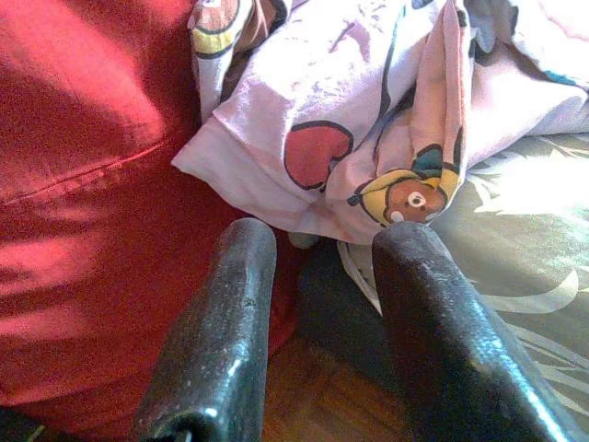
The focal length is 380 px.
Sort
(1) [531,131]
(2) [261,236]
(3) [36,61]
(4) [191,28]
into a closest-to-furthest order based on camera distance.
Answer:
1. (2) [261,236]
2. (3) [36,61]
3. (4) [191,28]
4. (1) [531,131]

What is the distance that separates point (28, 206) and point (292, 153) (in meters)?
0.17

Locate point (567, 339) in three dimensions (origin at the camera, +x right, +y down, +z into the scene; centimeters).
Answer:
(20.1, 8.8, 27.2)

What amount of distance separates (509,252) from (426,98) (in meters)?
0.13

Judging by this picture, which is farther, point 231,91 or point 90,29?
point 231,91

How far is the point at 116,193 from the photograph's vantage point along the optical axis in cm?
26.5

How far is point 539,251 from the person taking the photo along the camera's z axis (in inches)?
10.43

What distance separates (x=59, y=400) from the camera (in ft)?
1.16

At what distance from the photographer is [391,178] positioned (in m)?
0.25

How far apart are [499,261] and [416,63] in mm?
160

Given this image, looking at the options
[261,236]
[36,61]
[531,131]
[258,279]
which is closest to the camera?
[258,279]

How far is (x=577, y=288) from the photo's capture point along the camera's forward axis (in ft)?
0.85

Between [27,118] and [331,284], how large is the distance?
335 mm

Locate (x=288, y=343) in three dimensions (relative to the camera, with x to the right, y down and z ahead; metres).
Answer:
(-0.015, 0.208, 0.631)

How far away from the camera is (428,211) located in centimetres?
24.0

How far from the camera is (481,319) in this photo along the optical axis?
0.06 metres

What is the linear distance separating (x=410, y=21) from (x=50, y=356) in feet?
1.31

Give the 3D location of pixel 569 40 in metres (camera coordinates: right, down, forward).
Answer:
(0.203, -0.135, 0.273)

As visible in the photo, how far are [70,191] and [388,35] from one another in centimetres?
25.2

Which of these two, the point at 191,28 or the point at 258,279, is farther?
the point at 191,28

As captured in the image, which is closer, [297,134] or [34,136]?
[34,136]

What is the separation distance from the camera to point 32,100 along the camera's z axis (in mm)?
182

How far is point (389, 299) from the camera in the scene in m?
0.09
